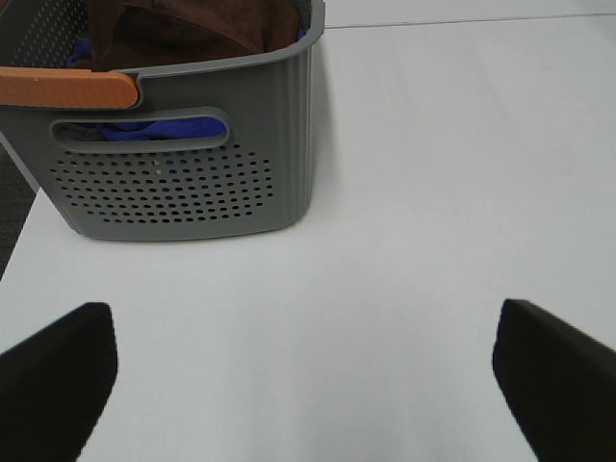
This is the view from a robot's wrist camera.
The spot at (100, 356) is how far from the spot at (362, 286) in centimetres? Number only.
32
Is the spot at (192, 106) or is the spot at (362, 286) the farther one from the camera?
spot at (362, 286)
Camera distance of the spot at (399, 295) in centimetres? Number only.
40
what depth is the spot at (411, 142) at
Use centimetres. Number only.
53
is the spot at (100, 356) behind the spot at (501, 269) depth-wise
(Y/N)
N.
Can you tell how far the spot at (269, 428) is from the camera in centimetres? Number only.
34
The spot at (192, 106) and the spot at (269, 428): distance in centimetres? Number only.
23
